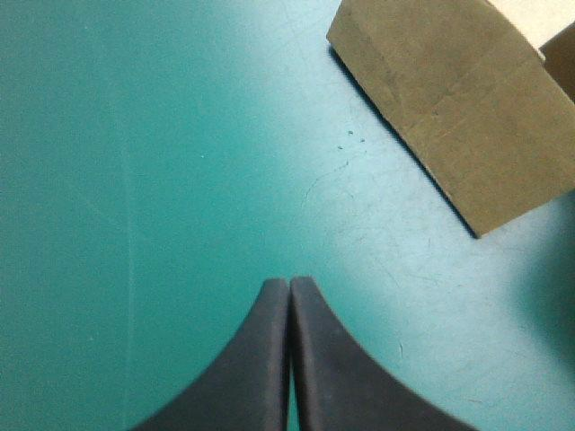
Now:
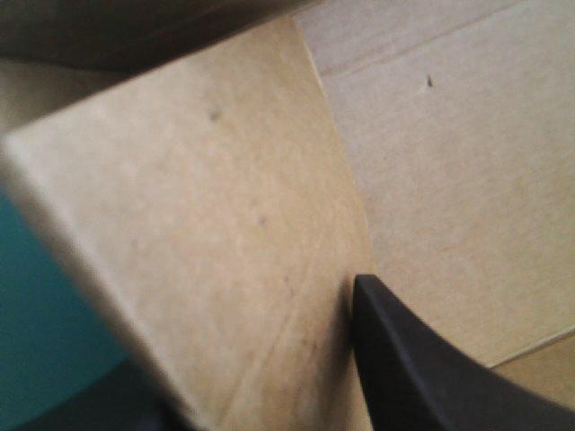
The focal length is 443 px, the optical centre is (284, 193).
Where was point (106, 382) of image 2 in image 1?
on the gripper
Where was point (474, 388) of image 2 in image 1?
on the gripper
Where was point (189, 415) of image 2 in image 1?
on the gripper
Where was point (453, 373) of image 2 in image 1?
on the gripper
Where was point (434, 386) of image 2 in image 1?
on the gripper
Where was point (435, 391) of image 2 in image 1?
on the gripper
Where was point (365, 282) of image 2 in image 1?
on the gripper
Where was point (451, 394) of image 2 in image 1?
on the gripper
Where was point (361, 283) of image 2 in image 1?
on the gripper
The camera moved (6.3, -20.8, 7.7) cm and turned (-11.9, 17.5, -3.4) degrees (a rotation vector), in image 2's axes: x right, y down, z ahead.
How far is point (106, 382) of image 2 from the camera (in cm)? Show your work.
Match in image 1: it moves with the camera, so can't triangulate
Estimated depth ≈ 7.3 cm
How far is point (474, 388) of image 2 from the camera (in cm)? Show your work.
Match in image 1: it moves with the camera, so can't triangulate
Estimated depth ≈ 6.7 cm
